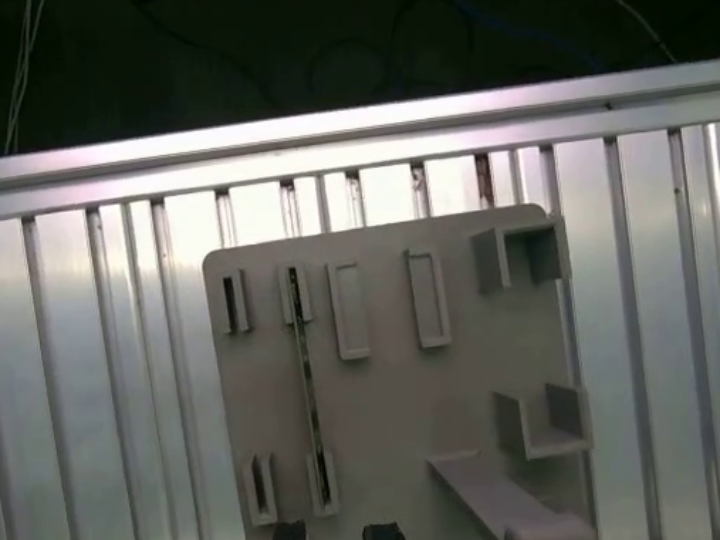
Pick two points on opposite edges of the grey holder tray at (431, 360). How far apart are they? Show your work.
Actual span ≈ 19.9 cm
Opposite edges: (232, 442), (585, 398)
Span in pixels = √((585 − 232)² + (442 − 398)²) = 356 px
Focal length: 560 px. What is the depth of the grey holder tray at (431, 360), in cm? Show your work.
Depth = focal length × actual span ÷ span in pixels = 560 × 19.9 ÷ 356 = 31.3 cm
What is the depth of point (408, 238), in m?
0.332
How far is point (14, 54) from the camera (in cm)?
116.0
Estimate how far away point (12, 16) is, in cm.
115.8
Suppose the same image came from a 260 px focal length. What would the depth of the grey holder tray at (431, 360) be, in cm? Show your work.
Depth = focal length × actual span ÷ span in pixels = 260 × 19.9 ÷ 356 = 14.5 cm
